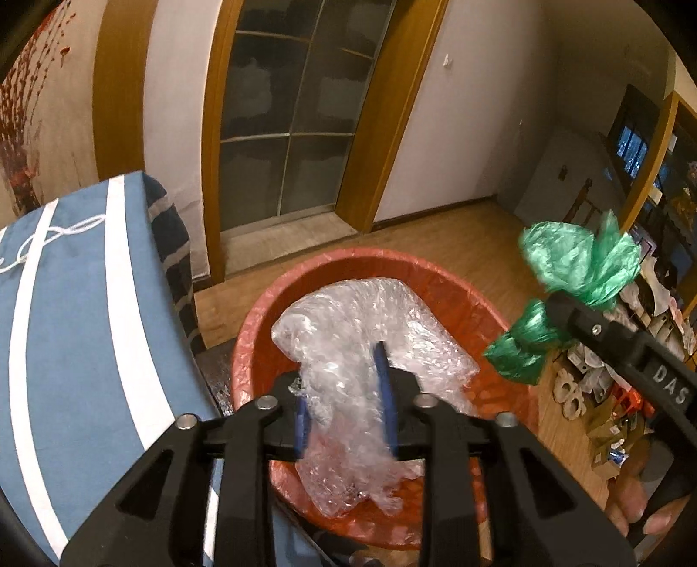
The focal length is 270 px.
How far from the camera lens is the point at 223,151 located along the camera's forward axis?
1.023 meters

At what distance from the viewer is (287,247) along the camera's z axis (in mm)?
1449

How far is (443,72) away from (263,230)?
1434mm

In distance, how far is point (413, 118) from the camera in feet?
4.198

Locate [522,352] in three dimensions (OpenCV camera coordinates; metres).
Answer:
(0.108, 0.043, 0.136)

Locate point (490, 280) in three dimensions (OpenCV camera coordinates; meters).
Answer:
(1.047, -0.023, 1.775)

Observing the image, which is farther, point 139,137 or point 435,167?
point 435,167

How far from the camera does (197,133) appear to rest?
0.651 metres

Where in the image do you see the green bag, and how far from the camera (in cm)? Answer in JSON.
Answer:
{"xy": [574, 261], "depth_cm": 11.3}

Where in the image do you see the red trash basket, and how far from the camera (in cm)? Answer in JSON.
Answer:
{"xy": [278, 300], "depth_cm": 21.6}

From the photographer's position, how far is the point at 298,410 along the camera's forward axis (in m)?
0.077

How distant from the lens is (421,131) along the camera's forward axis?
4.600 ft

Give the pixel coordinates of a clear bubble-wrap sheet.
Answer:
[370, 344]

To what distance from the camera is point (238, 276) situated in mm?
1239

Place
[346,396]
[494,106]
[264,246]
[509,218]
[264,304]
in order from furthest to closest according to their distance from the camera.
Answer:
[509,218] > [494,106] > [264,246] > [264,304] > [346,396]

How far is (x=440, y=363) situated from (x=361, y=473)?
0.227ft

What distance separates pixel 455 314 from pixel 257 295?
3.403 ft

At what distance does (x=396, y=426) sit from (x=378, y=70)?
163.5 cm

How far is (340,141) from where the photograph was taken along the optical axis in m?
1.431

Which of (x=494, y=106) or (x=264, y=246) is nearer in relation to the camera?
(x=264, y=246)
